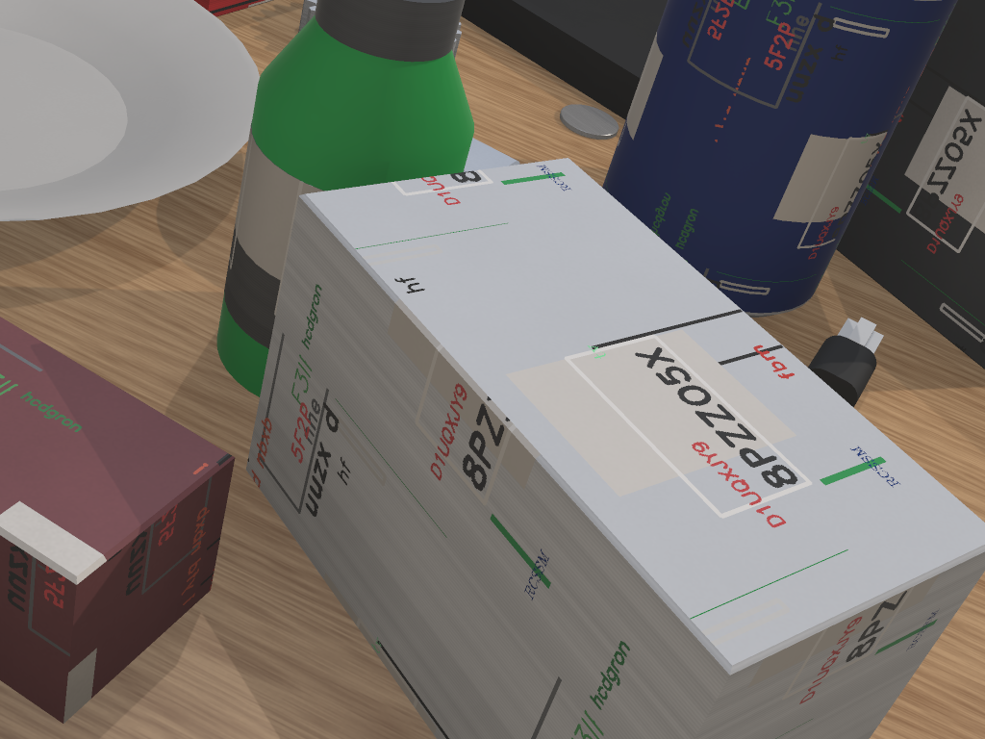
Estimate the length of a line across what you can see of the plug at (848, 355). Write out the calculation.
Actual size: about 1.6 cm
Endpoints: (825, 340), (873, 371)
Size in the image = sqrt((873 - 825)^2 + (371 - 340)^2) = 57 px
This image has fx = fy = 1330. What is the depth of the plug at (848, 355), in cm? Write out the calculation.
Distance = focal length * actual size / size in the image = 1330 * 1.6 / 57 = 37.3 cm
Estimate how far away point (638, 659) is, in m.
0.200
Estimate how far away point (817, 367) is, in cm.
37.0
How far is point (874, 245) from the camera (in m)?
0.437
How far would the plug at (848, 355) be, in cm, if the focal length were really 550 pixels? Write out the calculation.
Distance = focal length * actual size / size in the image = 550 * 1.6 / 57 = 15.4 cm
